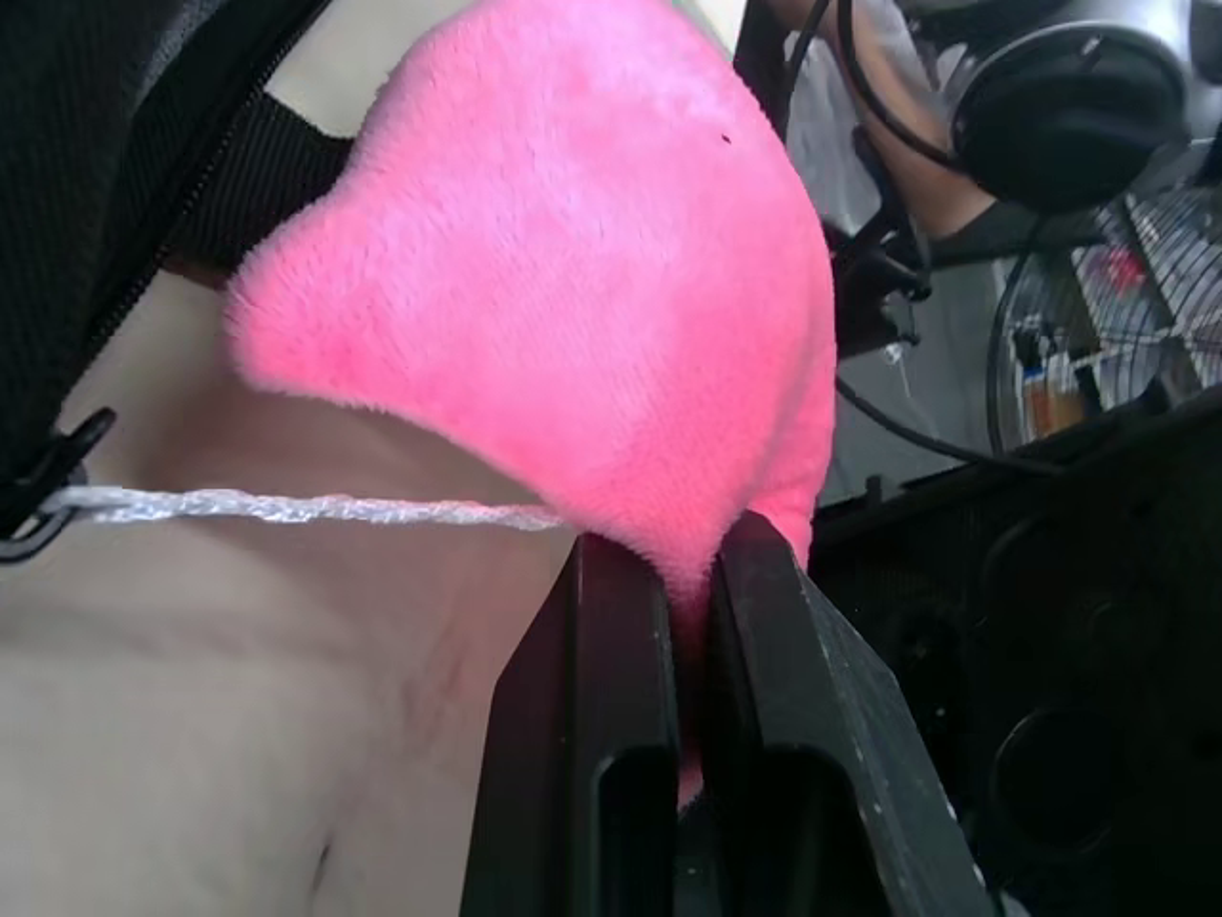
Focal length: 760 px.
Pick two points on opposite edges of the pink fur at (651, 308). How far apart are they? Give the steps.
True size ~ 7.0 cm
Edge pixels: (363, 135), (831, 416)
Apparent size = sqrt((831 - 363)**2 + (416 - 135)**2) = 546 px
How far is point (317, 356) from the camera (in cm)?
6.9
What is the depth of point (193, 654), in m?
0.086
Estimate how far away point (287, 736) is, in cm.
9.1
